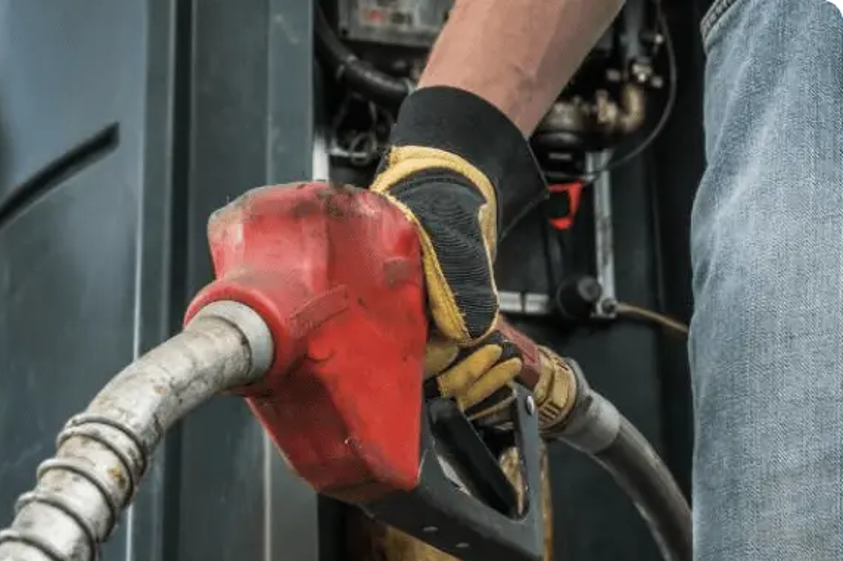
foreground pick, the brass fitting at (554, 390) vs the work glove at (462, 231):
The work glove.
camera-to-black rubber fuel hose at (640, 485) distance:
129 centimetres.
